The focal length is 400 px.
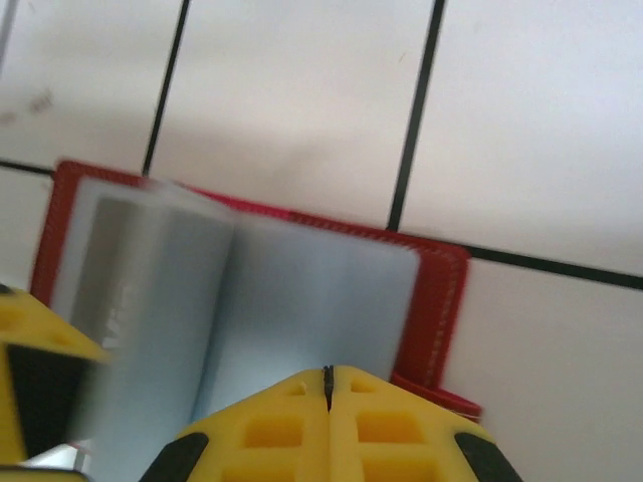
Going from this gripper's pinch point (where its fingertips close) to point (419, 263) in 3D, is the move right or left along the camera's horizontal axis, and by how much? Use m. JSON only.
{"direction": "right", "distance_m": 0.027}

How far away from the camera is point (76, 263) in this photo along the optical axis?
0.479ft

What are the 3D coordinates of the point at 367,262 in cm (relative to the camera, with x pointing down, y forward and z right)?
(0.5, 11.5, 1.3)

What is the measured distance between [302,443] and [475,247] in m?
0.08

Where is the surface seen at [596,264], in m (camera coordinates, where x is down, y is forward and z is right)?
(0.005, 0.108, 0.076)

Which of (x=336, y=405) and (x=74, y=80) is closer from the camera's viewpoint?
(x=336, y=405)

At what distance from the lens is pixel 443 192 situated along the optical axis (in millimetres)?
122

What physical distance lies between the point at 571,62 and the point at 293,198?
9.3cm

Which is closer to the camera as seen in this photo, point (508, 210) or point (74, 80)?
point (508, 210)

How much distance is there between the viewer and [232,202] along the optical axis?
0.464 feet

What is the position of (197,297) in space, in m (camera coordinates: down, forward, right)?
(0.016, 0.118, -0.037)

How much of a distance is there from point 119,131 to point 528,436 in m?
0.18

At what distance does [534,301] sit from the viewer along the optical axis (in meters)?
0.11

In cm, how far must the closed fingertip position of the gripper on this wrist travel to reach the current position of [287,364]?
2.5

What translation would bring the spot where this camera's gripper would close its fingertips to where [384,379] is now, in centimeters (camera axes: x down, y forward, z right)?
(0.3, 1.9, 1.6)

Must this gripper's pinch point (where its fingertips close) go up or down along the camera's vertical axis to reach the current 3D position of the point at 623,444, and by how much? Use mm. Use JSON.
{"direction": "down", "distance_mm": 18}

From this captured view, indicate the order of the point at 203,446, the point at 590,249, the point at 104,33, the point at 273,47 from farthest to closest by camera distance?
the point at 104,33
the point at 273,47
the point at 590,249
the point at 203,446

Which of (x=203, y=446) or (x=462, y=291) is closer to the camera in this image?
(x=203, y=446)

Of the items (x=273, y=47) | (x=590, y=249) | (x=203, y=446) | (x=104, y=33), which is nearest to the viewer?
(x=203, y=446)

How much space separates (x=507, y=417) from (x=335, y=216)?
0.256 ft

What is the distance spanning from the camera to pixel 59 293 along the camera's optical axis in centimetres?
14.9

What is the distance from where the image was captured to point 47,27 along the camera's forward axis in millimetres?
179

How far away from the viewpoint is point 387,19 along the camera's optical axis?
0.13 meters

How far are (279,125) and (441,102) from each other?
55mm

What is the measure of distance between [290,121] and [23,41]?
0.474 feet

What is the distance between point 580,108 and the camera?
11.3 cm

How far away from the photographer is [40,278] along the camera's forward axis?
16.3 centimetres
